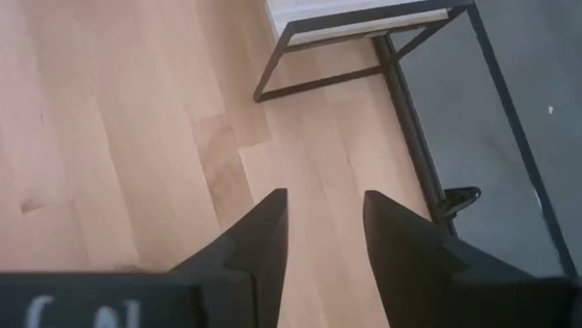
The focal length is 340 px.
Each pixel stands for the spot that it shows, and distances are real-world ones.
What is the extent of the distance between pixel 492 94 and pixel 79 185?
1.768m

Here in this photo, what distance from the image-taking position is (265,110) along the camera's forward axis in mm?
435

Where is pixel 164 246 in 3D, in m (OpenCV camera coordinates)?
(-0.141, 0.092, 0.379)

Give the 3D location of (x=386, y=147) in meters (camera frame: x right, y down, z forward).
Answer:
(0.136, -0.023, 0.477)

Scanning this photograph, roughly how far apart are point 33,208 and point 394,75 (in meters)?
0.472

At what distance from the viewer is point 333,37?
11.96 inches

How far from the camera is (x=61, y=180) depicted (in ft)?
1.182

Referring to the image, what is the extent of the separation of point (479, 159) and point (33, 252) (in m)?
1.640

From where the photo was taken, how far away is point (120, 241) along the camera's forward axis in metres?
0.368

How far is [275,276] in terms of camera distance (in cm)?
8.4

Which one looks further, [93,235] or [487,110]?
[487,110]

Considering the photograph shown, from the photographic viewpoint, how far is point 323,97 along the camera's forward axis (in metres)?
0.461

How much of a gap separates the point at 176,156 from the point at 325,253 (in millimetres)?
218

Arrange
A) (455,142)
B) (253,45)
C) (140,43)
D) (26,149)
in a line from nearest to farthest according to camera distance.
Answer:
(26,149), (140,43), (253,45), (455,142)

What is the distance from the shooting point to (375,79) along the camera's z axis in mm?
489

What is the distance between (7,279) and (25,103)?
0.421 m

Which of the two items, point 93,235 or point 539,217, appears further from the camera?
point 539,217

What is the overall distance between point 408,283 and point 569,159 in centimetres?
213.3

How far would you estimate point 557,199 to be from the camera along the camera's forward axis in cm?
162.7

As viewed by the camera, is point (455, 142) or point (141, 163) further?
point (455, 142)

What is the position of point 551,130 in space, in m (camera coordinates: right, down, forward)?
(1.332, -0.173, 1.677)

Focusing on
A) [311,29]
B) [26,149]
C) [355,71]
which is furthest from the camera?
[355,71]

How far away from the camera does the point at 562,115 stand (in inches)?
67.45
